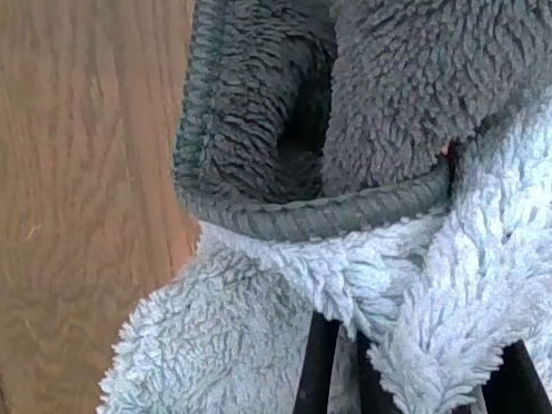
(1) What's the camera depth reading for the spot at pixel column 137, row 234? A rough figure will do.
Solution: 0.50 m
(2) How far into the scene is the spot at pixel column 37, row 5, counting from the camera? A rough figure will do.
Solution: 0.46 m
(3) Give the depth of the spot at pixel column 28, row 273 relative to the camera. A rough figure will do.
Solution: 0.51 m
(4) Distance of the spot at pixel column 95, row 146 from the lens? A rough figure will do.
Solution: 0.48 m
